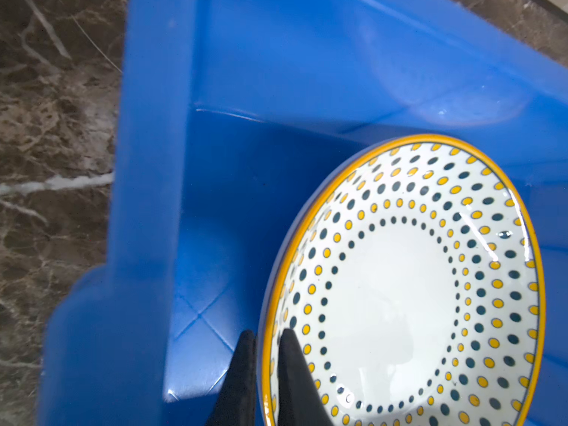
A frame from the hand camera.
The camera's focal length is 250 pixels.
(1) If the goal is to move the gripper toward the dotted plate at column 406, row 289, is the correct sideways direction left or right?
1) right
2) left
Solution: 1
(2) The dotted plate at column 406, row 289 is fixed in place; which horizontal direction should the blue bin at column 276, row 73 be shifted to reach it?
1) left
2) right
Solution: 2
(3) Which vertical direction in the image should the gripper move in to line up with the blue bin at column 276, row 73?
1) up
2) down
Solution: 1
(4) In the displayed image, does the dotted plate at column 406, row 289 lie down or up relative to the blue bin at column 276, row 73?
1) up
2) down
Solution: 2
